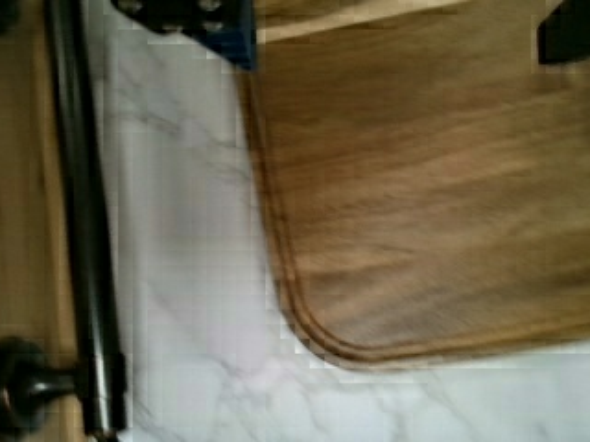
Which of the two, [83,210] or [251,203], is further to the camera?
[251,203]

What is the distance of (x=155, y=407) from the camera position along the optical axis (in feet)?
1.189

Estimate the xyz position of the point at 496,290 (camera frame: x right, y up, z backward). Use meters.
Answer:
(0.123, -0.042, -0.350)

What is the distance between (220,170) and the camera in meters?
0.385

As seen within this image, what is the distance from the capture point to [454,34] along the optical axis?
37.7 centimetres

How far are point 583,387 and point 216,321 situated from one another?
229 mm

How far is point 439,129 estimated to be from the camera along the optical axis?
36.7 cm

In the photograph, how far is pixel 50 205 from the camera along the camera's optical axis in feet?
1.183

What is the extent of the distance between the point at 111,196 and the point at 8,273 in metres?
0.103

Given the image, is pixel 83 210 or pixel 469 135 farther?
pixel 469 135

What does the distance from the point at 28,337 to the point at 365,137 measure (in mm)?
233

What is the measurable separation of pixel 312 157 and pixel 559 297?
0.173 metres

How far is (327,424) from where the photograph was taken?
356mm

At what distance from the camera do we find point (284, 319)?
367mm

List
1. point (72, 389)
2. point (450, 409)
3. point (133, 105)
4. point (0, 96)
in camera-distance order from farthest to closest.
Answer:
point (133, 105) > point (450, 409) > point (0, 96) > point (72, 389)

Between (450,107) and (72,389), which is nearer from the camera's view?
(72,389)

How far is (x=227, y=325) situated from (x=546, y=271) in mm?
201

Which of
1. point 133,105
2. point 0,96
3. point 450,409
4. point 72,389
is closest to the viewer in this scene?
point 72,389

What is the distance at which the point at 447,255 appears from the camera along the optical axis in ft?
1.165

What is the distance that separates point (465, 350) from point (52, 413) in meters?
0.240

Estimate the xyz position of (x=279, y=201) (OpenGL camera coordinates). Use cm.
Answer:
(-1.0, 1.3, -36.6)

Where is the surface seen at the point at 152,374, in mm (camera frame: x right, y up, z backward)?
(-92, -99, -366)

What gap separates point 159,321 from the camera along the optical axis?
371 millimetres
